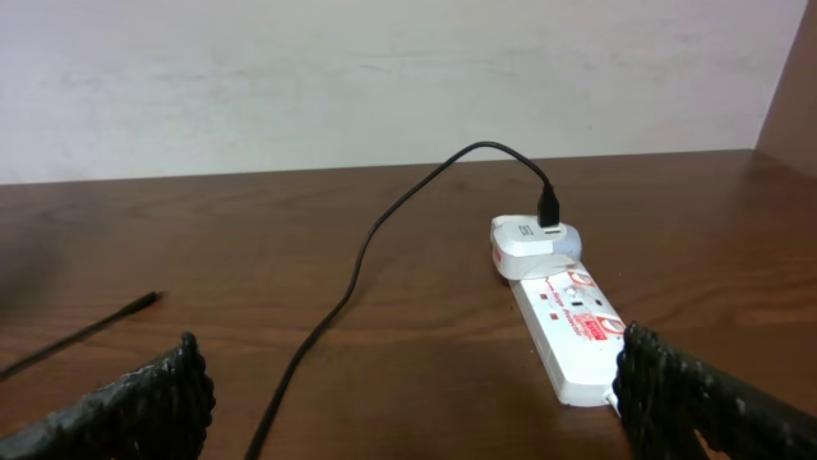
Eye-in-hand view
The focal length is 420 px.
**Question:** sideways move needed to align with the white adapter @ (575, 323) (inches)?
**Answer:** 4.8 inches to the right.

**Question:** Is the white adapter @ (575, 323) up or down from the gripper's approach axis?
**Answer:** Down.

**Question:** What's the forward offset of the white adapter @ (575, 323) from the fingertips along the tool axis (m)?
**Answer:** 0.170 metres.

